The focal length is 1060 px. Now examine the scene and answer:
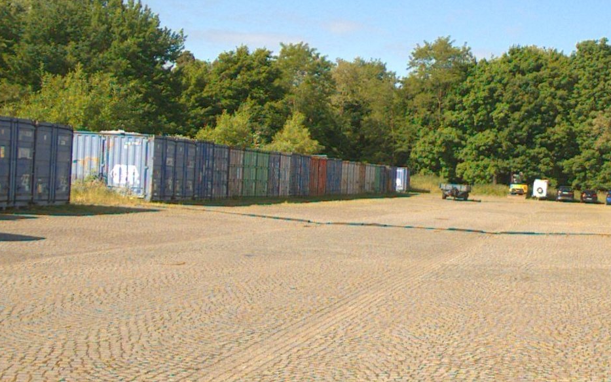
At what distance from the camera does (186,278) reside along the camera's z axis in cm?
1548

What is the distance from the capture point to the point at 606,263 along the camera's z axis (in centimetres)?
2155

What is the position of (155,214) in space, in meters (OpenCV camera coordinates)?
(-4.85, 0.73, 34.87)

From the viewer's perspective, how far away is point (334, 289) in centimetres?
1513

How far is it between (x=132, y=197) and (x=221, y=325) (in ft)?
104

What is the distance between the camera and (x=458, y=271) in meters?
19.0

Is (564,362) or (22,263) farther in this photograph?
(22,263)

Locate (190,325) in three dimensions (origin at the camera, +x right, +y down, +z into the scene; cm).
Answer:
(-119, 134, 1115)

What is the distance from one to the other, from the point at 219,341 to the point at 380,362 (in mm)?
1757

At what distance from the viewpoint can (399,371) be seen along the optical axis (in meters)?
8.81

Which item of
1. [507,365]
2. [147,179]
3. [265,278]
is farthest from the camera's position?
[147,179]

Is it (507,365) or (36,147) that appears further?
(36,147)

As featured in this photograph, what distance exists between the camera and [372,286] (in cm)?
1591

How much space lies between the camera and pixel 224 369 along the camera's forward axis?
900 cm

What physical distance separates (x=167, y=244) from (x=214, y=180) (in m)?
26.5

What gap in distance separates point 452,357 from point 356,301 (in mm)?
4862

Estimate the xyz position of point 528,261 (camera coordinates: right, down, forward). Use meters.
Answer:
(4.64, 1.42, 21.84)

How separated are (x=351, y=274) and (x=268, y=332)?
21.8 ft

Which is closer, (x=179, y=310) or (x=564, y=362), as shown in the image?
(x=564, y=362)

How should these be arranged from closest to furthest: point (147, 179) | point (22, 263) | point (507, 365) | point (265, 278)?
point (507, 365)
point (265, 278)
point (22, 263)
point (147, 179)

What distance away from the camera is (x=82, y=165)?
43.1 meters

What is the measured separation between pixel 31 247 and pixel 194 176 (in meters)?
26.6

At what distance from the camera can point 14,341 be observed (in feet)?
31.4
